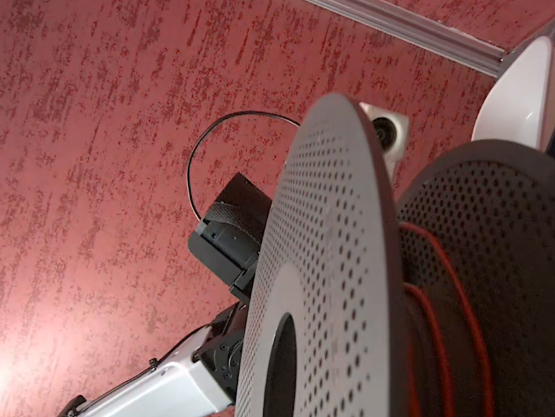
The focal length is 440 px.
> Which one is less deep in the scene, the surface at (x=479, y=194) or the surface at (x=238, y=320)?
surface at (x=479, y=194)
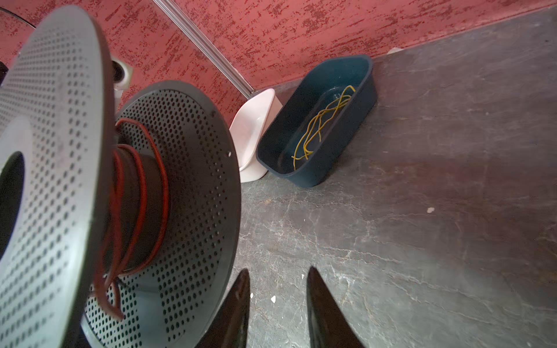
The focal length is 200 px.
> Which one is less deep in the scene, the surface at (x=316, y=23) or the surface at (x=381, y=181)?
surface at (x=381, y=181)
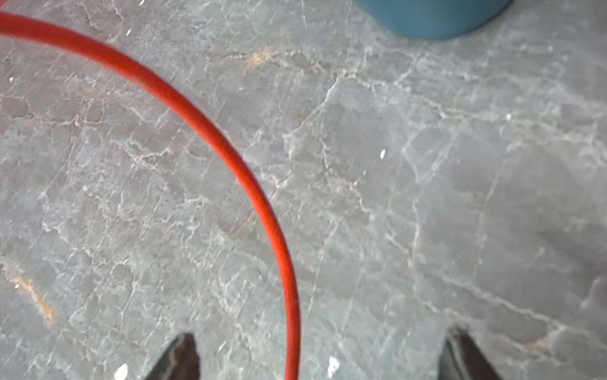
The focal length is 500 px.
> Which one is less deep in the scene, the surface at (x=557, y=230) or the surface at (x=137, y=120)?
surface at (x=557, y=230)
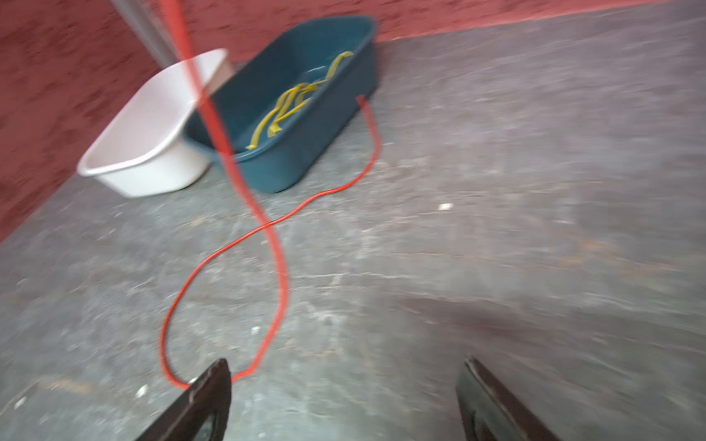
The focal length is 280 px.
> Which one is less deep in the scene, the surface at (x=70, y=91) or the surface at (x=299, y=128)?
surface at (x=299, y=128)
